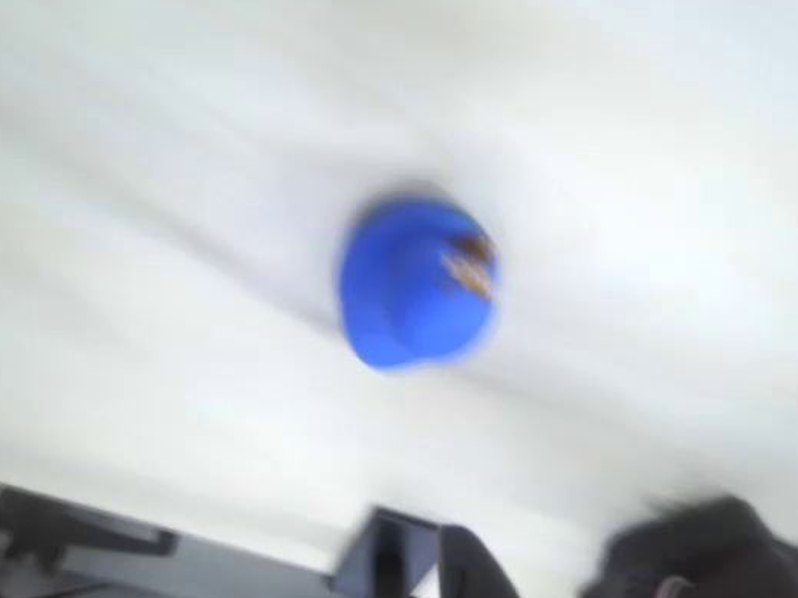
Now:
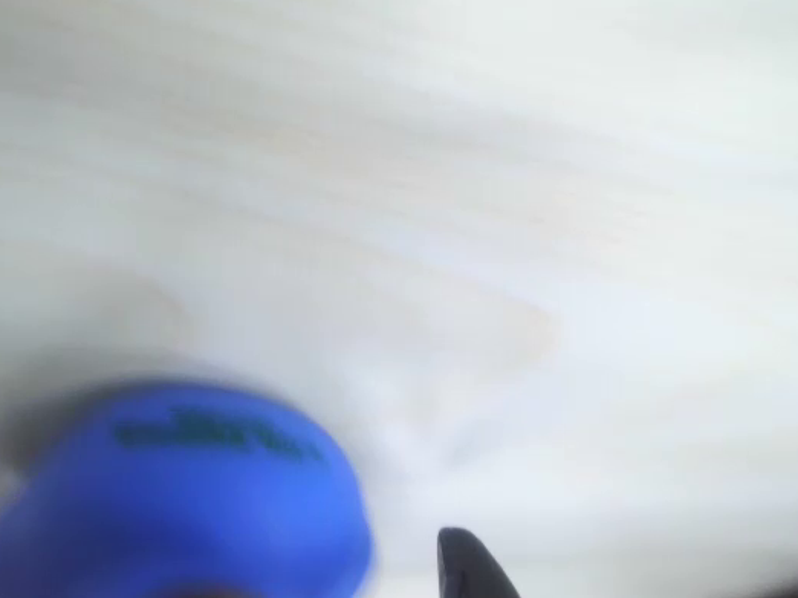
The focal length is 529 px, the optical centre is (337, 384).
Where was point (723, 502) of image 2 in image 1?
[661, 484]
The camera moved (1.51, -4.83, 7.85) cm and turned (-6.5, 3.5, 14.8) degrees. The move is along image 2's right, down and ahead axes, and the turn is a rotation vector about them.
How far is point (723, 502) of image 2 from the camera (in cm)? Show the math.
Same point in image 1: (661, 484)
Lens distortion: small
Without the rotation = (661, 484) rotated by (6.5, -3.5, -14.8) degrees = (623, 343)
Parallax in y = 343 - 502 = -159 px
Pixels from centre = 343 - 384 = -41 px
Depth = (focal length · move down - pixels from centre · move ahead) / parallax = (529 · (-4.83) - (-41) · 7.85) / (-159) = (-2555.07 - (-321.85)) / (-159) = -2233.22 / (-159) = 14.0 cm
